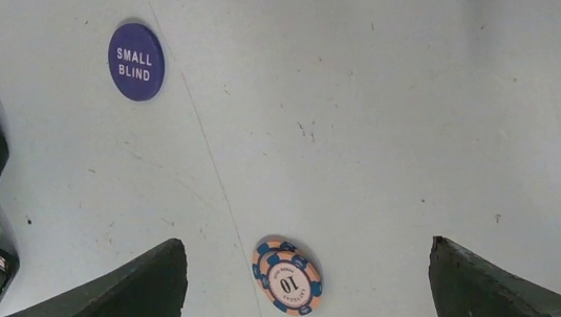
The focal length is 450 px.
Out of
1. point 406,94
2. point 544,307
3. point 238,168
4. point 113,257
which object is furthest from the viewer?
point 113,257

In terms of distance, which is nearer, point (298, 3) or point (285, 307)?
point (298, 3)

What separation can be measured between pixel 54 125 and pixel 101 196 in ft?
0.223

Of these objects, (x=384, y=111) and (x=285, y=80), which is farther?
(x=285, y=80)

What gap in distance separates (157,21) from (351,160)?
147mm

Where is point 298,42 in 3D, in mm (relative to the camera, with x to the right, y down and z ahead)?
(9, -58, 232)

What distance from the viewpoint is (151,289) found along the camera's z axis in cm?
11.3

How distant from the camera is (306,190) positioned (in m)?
0.247

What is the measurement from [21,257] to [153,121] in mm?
244

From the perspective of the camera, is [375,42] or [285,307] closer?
[375,42]

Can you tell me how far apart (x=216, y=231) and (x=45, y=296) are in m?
0.242

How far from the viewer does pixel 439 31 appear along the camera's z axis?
19.4 cm

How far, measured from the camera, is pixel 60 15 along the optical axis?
1.081 feet

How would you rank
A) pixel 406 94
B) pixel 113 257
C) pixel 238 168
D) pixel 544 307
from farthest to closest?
pixel 113 257 → pixel 238 168 → pixel 406 94 → pixel 544 307

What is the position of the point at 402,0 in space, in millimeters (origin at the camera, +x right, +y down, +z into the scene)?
(54, -69, 200)

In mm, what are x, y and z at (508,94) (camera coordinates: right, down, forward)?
(95, -27, 183)

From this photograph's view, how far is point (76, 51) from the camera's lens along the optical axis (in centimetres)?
32.8

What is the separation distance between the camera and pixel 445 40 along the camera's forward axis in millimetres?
193

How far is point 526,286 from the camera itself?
0.093 m

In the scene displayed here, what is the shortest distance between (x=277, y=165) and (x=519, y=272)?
134mm

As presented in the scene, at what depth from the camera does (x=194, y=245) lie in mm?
304

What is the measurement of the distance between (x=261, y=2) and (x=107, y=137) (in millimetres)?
159

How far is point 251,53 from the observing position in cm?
24.9
